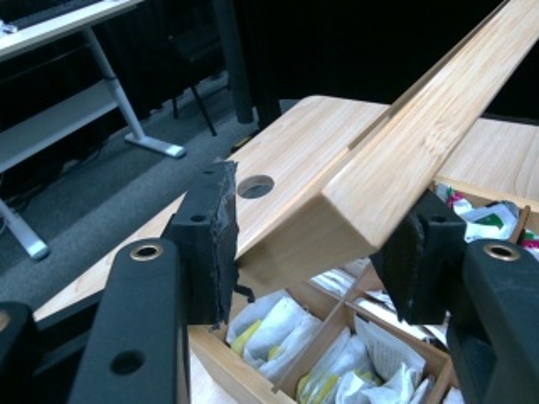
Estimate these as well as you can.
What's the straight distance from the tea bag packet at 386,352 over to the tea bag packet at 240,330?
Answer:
Around 10.3 centimetres
